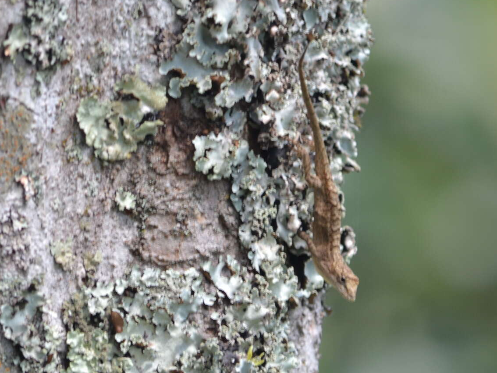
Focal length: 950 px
Say how far pixel (x=94, y=130) is from the pale green foliose lichen at pixel (x=121, y=119). (Unit: cm) Return JSON. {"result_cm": 1.3}
Say how far pixel (x=65, y=73) is from pixel (x=247, y=211). (Unit: cm) Return JSON. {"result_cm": 10.8}
Along the viewing direction, how far away is the pale green foliose lichen at pixel (x=121, y=119) in cm? Return JSON. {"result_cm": 42.1}
Let me know the depth of pixel (x=247, y=211). (Unit: cm) Return JSON. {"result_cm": 45.9}
